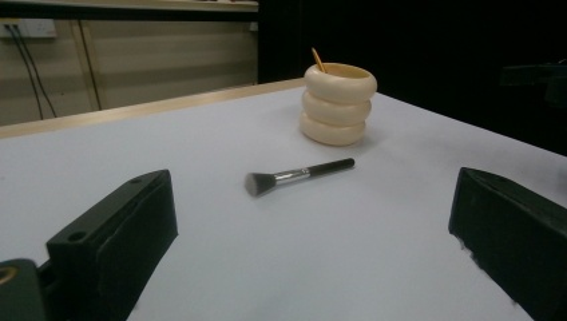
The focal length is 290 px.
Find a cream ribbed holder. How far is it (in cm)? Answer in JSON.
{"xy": [337, 102], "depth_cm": 38.5}
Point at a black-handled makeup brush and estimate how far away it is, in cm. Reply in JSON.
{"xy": [298, 175], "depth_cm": 33.2}
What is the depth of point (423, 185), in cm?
35.8
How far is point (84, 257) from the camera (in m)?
0.052
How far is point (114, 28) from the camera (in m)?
1.308
